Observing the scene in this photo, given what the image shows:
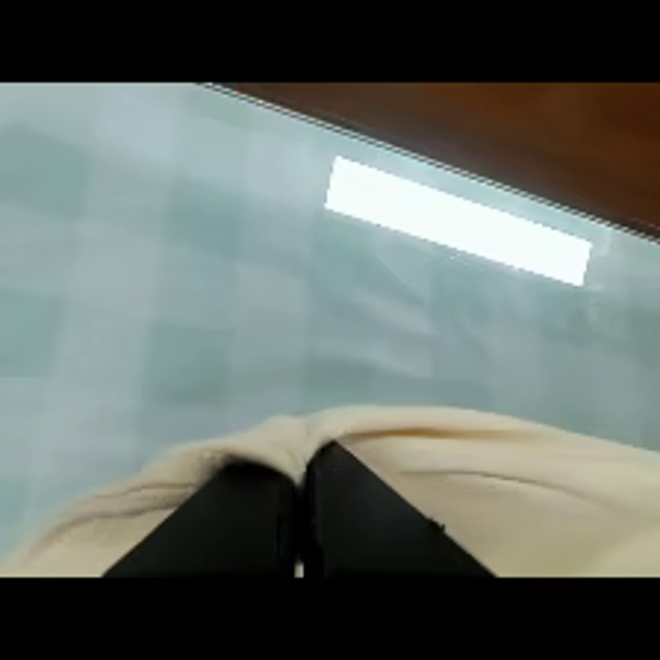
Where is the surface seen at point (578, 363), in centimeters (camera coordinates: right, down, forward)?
(16.0, 1.3, 41.6)

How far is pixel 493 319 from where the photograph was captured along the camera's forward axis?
39.8 centimetres

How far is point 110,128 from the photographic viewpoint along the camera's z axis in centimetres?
33.1

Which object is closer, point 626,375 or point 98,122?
point 98,122

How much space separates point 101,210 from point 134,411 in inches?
3.64

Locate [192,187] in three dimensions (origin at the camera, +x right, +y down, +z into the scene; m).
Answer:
(-0.055, -0.074, 0.341)

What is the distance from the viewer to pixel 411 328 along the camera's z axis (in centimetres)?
37.2

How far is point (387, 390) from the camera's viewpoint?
1.164 feet

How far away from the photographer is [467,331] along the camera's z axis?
38.7 centimetres

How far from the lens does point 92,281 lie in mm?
307

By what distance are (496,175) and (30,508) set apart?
1.062 feet

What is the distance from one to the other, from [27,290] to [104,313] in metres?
0.032

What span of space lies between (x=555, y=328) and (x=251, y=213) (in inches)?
7.63

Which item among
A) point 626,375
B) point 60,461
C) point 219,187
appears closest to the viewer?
point 60,461

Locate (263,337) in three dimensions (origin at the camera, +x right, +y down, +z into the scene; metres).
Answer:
(-0.021, -0.002, 0.334)

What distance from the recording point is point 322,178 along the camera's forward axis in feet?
1.233

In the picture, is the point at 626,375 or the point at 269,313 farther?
the point at 626,375

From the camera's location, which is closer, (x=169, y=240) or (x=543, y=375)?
(x=169, y=240)

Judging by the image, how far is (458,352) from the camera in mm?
381

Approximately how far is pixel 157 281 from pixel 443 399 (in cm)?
15.7

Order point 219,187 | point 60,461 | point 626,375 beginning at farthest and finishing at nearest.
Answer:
point 626,375
point 219,187
point 60,461

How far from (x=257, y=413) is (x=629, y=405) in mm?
239

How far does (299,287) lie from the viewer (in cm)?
35.0
